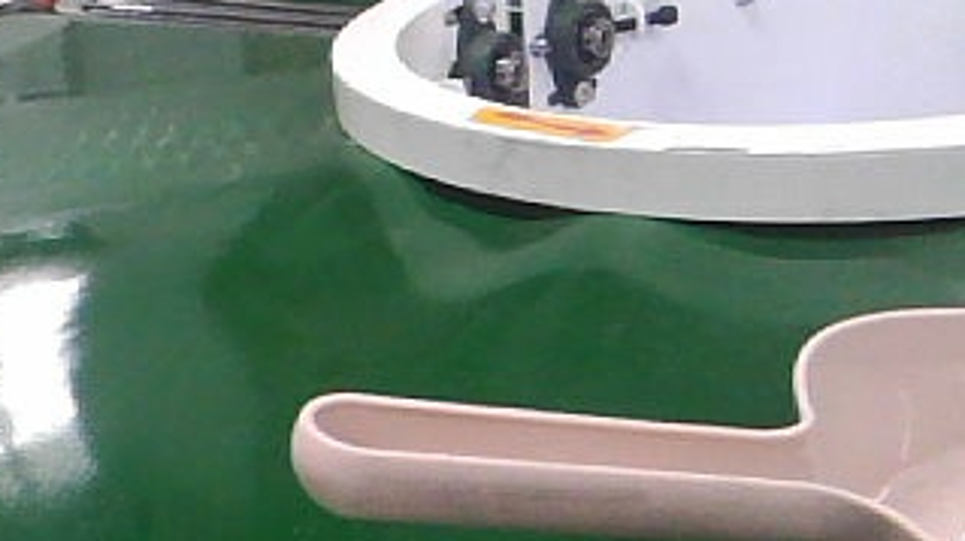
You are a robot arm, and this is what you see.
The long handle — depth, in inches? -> Approximately 12.2 in
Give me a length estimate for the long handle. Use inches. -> Approximately 4.7 in
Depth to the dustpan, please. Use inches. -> Approximately 17.4 in
